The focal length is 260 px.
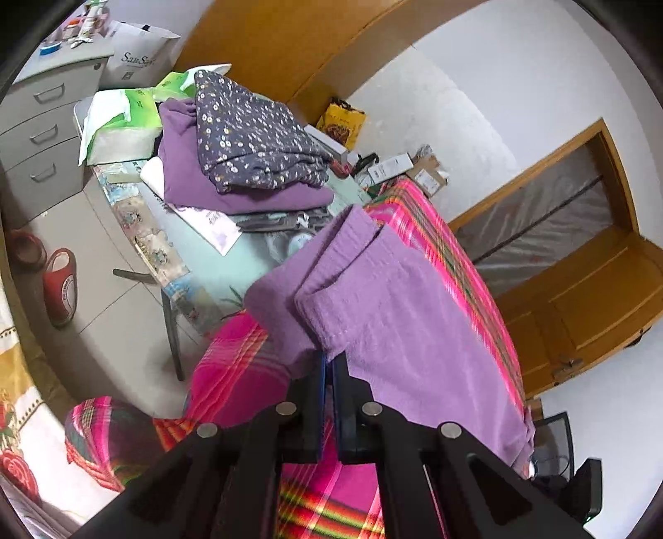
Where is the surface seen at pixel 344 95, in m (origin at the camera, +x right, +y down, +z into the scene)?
(0.090, -1.078, 1.100)

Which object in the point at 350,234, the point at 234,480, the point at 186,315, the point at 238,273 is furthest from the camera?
the point at 238,273

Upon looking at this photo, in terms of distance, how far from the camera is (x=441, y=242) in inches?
19.63

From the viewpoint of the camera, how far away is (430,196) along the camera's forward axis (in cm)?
122.4

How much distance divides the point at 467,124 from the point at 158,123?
1.44m

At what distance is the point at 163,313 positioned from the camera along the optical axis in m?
0.69

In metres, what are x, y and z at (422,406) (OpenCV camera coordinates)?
(0.071, 0.088, 0.169)

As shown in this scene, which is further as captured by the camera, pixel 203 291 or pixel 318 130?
pixel 318 130

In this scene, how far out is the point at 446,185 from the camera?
126.1cm

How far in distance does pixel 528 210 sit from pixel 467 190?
2.040 feet

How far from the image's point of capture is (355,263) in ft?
0.54

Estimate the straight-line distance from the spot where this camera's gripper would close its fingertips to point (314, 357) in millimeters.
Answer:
10

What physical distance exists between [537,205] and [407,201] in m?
1.62

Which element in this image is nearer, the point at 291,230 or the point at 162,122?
the point at 162,122

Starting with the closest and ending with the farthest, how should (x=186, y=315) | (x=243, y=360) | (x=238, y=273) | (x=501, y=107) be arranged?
(x=243, y=360), (x=186, y=315), (x=238, y=273), (x=501, y=107)

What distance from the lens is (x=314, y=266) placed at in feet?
0.54

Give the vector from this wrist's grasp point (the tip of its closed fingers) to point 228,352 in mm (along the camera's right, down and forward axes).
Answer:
(-61, 3, 13)

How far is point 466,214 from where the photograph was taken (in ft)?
4.28

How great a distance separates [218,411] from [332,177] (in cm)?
58.5

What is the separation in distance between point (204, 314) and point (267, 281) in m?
0.12

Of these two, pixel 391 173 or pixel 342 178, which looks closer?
pixel 342 178

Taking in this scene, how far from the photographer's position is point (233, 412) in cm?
10.5

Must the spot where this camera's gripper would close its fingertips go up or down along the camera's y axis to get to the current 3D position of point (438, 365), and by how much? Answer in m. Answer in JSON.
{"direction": "down", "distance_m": 0.032}

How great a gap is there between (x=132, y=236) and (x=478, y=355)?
402 mm

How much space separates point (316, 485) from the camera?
0.10m

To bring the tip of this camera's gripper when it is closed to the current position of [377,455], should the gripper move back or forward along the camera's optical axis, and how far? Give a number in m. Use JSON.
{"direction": "back", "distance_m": 0.063}

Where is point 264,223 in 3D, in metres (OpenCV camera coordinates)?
(-0.089, -0.093, 0.332)
